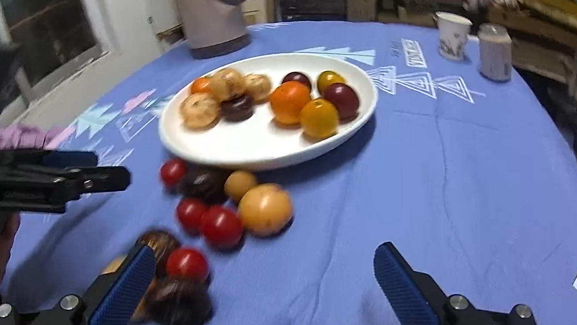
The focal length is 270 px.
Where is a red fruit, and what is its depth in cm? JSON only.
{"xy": [220, 227], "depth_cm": 18.5}
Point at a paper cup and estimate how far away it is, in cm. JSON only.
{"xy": [453, 27], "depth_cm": 34.8}
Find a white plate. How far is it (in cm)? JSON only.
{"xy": [257, 144], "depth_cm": 27.7}
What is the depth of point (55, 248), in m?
0.22
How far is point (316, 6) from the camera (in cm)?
128.7
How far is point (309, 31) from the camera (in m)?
0.60
